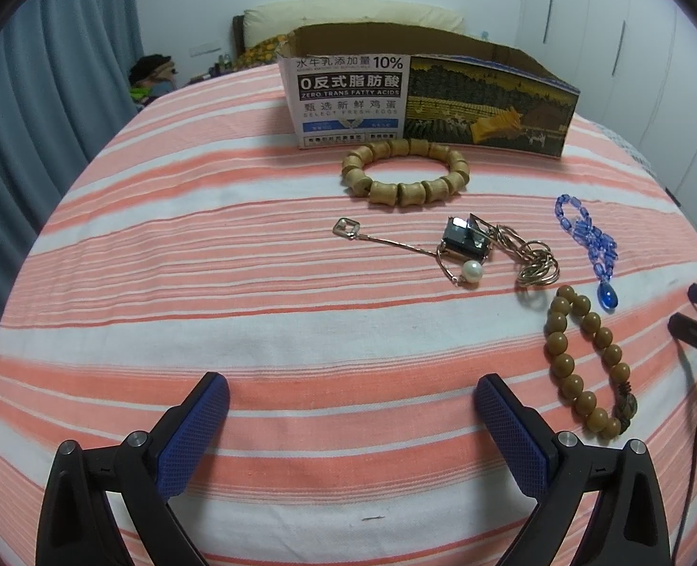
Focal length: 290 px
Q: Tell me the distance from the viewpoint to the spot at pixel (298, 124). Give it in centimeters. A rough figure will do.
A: approximately 20 cm
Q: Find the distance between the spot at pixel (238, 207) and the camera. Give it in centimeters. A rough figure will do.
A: approximately 18 cm
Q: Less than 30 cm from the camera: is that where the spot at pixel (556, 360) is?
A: yes
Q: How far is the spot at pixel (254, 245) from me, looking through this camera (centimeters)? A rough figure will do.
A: approximately 16 cm
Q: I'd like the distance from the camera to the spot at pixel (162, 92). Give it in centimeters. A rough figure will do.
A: approximately 146 cm
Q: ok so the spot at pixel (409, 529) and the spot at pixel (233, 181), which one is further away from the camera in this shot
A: the spot at pixel (233, 181)
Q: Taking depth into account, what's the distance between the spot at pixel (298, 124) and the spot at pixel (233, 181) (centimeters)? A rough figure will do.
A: approximately 7 cm
